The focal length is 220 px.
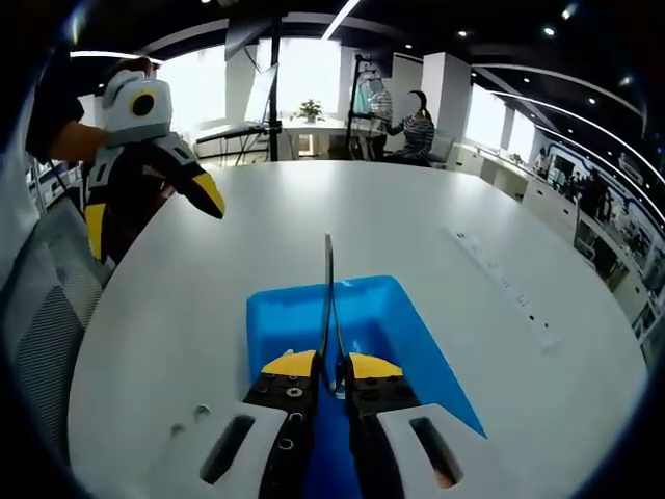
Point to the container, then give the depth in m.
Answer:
[395, 323], 0.174 m

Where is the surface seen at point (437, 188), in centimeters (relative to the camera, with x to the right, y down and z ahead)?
(30.3, -19.2, 57.0)

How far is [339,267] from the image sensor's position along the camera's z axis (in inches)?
10.53

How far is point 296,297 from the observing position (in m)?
0.165

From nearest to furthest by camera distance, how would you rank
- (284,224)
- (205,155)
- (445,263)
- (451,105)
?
1. (445,263)
2. (284,224)
3. (451,105)
4. (205,155)

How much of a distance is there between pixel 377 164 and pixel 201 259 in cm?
64.4

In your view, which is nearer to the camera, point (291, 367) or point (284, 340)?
point (291, 367)

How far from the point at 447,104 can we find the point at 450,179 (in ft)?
11.857

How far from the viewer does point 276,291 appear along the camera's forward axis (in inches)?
6.31

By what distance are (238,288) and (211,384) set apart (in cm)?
11.3

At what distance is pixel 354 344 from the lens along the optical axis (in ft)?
0.598

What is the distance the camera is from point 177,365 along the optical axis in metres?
0.141

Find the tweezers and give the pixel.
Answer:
[329,292]

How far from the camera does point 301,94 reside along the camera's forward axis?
302.8cm

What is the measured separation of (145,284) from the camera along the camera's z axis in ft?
0.680

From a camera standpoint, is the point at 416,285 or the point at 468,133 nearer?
the point at 416,285

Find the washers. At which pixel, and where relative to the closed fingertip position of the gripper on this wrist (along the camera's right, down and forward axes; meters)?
(203, 409), offset (-0.107, 0.059, -0.008)

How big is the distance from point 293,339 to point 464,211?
18.95 inches

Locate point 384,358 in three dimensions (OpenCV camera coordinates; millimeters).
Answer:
(44, 89, 171)

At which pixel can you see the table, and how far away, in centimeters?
[416,208], 43.3 centimeters

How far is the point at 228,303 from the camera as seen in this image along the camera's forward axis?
20.8 cm
